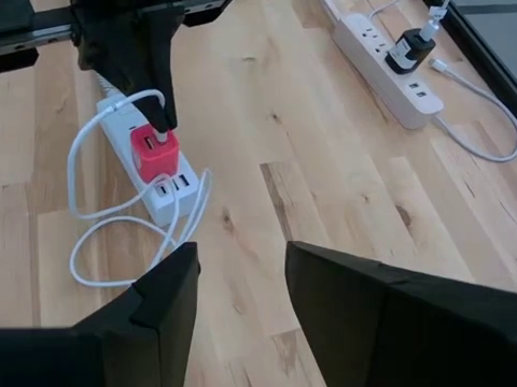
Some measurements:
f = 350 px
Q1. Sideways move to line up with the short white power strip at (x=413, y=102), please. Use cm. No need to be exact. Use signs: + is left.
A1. -22

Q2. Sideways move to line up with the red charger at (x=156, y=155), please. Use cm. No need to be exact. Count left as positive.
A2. 5

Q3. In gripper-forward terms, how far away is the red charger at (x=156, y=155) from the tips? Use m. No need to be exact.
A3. 0.17

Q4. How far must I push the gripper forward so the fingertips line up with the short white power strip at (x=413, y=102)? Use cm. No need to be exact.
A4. 31

